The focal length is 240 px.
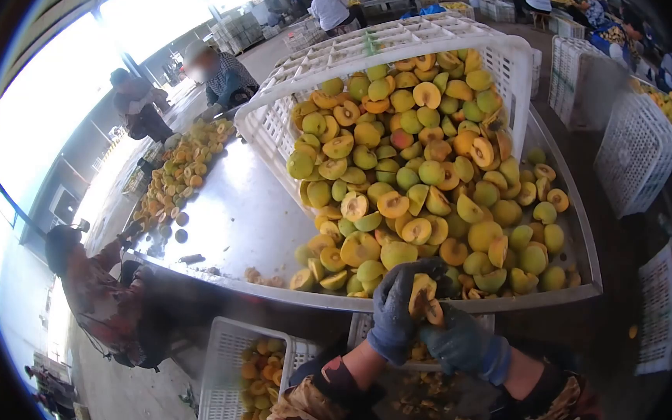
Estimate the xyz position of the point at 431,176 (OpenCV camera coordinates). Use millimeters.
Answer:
(187, -66, 444)

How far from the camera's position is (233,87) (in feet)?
4.641

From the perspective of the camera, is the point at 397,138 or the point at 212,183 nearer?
the point at 397,138

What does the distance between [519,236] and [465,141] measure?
0.232 m

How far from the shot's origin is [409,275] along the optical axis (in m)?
0.280

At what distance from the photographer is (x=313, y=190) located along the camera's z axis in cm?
53.3

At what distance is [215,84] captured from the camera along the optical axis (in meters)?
1.539

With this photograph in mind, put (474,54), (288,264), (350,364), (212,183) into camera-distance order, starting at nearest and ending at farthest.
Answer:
1. (350,364)
2. (474,54)
3. (288,264)
4. (212,183)

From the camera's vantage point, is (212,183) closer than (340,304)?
No

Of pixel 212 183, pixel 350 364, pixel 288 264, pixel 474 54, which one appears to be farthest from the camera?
pixel 212 183

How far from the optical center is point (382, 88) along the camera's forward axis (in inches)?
18.74

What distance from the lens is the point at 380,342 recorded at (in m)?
0.285

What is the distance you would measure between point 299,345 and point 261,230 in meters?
0.390

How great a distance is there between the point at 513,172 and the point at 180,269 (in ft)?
3.227

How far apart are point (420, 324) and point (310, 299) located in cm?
23.4

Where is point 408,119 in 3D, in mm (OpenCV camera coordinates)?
(159, -201, 485)

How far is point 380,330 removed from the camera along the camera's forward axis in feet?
0.945

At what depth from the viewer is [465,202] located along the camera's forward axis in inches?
15.76

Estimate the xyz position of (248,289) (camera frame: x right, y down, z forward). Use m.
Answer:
(-0.208, 0.188, 0.519)

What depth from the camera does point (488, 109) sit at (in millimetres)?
391

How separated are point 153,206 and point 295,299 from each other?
3.852 ft

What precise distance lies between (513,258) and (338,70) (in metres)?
0.455
